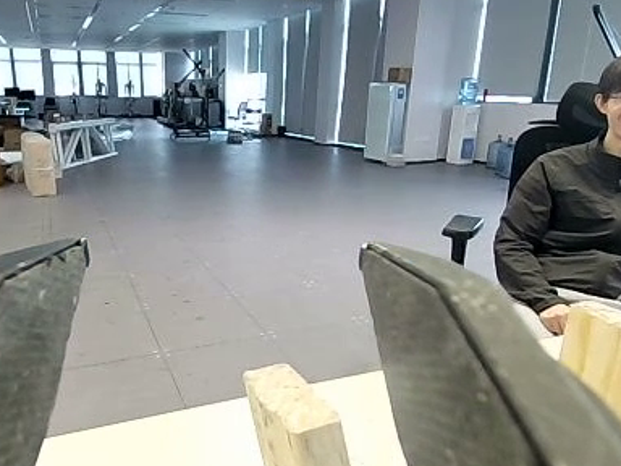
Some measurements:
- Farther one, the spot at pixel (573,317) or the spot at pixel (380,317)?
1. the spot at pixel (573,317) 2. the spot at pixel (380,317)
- 1
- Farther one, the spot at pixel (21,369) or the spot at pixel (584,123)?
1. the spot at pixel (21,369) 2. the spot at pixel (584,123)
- 2
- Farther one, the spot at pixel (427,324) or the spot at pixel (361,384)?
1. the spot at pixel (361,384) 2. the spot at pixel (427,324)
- 1
